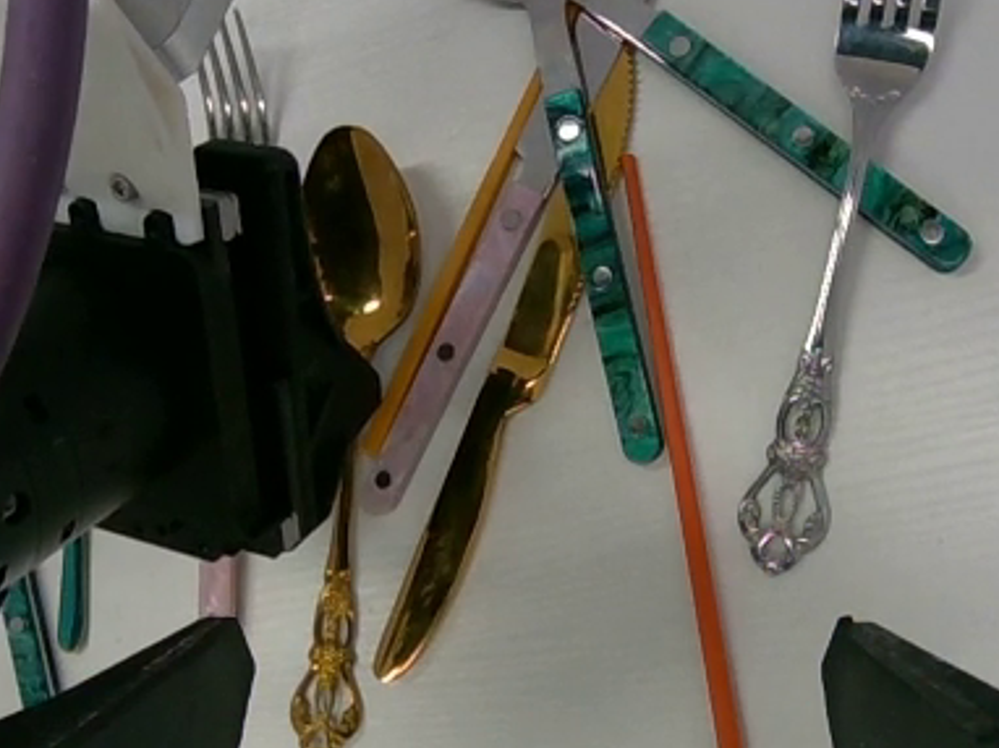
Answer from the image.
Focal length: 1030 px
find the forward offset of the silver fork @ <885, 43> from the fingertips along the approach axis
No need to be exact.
20 centimeters.
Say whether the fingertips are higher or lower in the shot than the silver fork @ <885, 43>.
Lower.
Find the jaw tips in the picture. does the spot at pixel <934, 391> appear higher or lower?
Higher.
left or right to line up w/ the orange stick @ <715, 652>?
Right.
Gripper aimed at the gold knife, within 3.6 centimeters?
No.
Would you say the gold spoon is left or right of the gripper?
Left.
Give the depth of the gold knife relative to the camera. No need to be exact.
32 centimeters.
